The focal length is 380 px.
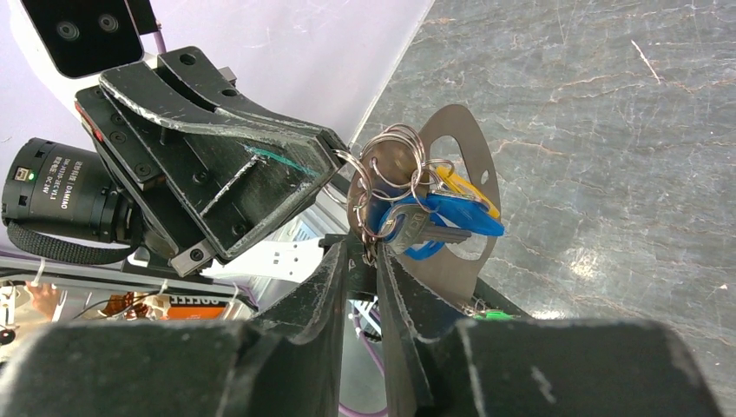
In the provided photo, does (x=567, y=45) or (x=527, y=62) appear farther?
(x=527, y=62)

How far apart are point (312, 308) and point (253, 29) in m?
0.60

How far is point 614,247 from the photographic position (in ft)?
1.28

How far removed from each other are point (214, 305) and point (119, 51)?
0.71 m

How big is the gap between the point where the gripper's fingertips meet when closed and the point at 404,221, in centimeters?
2.2

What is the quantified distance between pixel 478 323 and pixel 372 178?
0.12 meters

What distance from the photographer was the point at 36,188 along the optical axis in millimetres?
209

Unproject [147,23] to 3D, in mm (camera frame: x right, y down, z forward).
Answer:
(-117, -99, 197)

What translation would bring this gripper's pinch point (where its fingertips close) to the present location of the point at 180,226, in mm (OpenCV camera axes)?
(-87, -9, 29)

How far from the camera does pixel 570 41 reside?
48.2cm

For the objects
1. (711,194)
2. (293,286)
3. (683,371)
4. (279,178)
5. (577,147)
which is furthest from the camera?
(293,286)

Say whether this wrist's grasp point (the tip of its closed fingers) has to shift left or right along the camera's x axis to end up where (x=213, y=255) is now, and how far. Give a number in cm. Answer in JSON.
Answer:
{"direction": "left", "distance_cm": 7.1}

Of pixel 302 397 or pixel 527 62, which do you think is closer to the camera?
pixel 302 397

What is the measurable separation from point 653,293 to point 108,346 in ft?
1.47

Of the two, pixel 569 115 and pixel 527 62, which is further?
pixel 527 62

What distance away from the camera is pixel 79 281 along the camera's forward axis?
56.8 cm

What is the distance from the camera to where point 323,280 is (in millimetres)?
106

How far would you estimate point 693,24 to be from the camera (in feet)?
1.30

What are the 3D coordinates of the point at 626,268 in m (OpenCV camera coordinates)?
(0.265, 0.061, 0.378)

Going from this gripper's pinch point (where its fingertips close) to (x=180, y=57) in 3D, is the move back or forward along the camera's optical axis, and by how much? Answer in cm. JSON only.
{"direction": "forward", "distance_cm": 3.3}

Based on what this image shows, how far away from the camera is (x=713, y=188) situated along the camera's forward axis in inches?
13.85

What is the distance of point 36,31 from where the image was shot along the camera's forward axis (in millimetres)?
164

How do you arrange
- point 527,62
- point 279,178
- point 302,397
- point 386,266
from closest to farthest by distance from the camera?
point 302,397, point 386,266, point 279,178, point 527,62

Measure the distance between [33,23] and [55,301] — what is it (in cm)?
57.5

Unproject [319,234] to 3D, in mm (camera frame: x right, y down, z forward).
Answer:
(-85, 45, 686)

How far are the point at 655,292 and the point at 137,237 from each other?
449 mm

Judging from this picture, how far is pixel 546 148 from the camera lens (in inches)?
18.31
